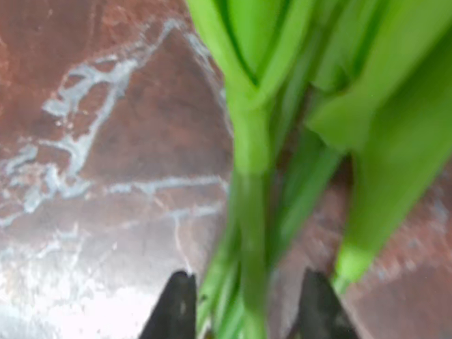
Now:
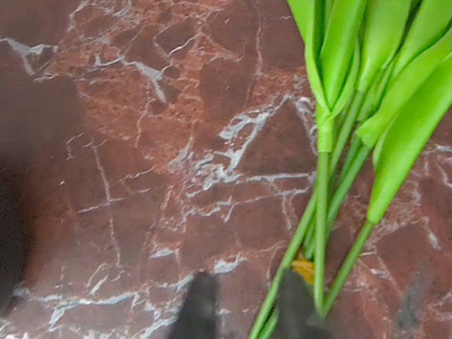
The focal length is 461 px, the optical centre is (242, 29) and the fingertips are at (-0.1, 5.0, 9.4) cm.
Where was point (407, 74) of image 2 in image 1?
out of view
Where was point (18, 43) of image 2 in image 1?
out of view
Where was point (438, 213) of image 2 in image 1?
out of view
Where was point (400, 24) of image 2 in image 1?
out of view
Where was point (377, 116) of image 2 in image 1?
[360, 84]
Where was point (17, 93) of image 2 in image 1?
out of view
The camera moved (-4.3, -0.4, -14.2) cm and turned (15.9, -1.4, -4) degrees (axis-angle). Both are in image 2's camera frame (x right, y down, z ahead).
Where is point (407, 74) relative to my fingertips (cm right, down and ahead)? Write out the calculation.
In image 1: out of view, so can't triangulate
Estimated depth ~ 21.9 cm
Right of the camera ~ 7.9 cm
Down from the camera ~ 2.0 cm
Offset = (right, down, depth) - fingertips = (7.9, 2.0, 21.9) - (-0.1, 5.0, 9.4) = (8.0, -3.0, 12.5) cm
Between the fingers? no
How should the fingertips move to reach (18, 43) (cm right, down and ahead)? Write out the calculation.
In image 1: out of view, so can't triangulate
Estimated depth ~ 29.7 cm
Right of the camera = (x - centre x) * depth / focal length = (18 - 242) * 29.7 / 461 = -14.4 cm
Down from the camera = (y - centre y) * depth / focal length = (43 - 29) * 29.7 / 461 = 0.9 cm
Offset = (right, down, depth) - fingertips = (-14.4, 0.9, 29.7) - (-0.1, 5.0, 9.4) = (-14.3, -4.1, 20.3) cm
Between the fingers? no
